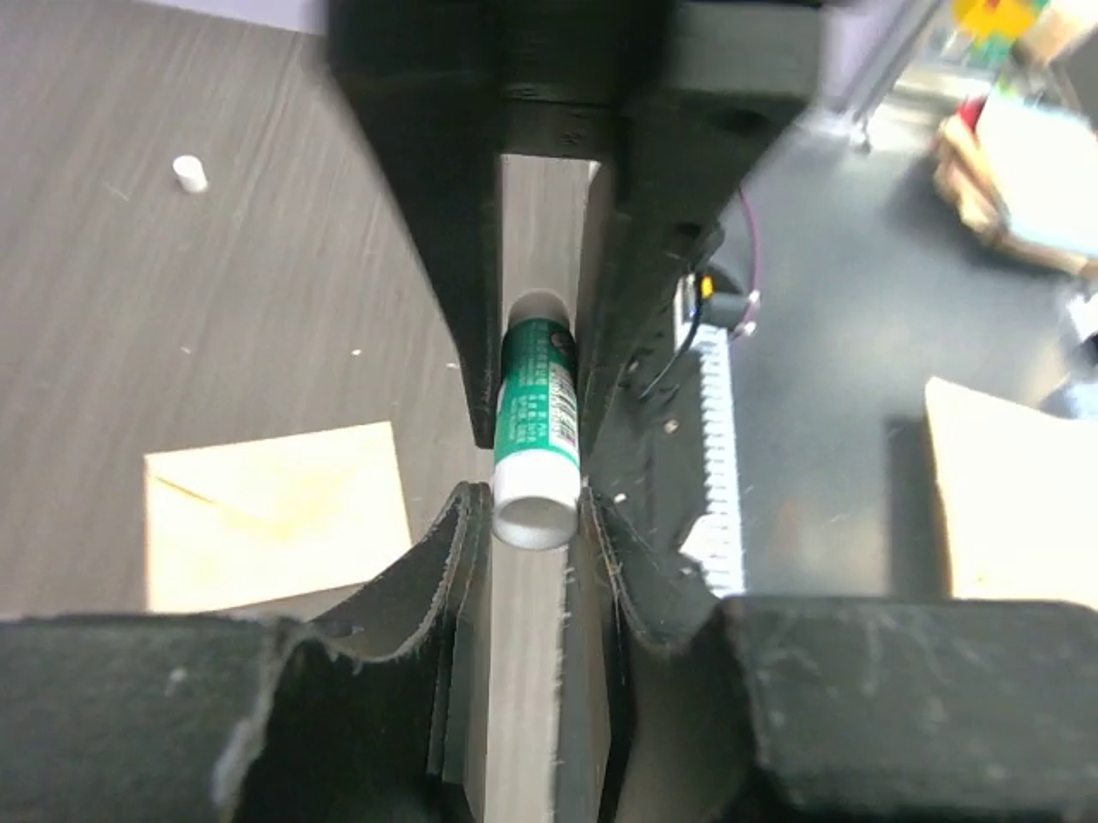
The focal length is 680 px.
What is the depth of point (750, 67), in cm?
8.5
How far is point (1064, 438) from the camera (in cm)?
54.8
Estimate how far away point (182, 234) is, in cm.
53.0
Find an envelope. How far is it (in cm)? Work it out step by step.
Position in the image: (258, 522)
Opposite edges: (145, 538), (402, 502)
Apparent size = √((402 − 145)² + (538 − 502)²) = 260 px
Real size ≈ 16.2 cm
Depth = focal length × real size / apparent size = 680 × 16.2 / 260 = 42.4 cm
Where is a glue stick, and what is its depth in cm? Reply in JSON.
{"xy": [536, 480], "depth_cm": 13.2}
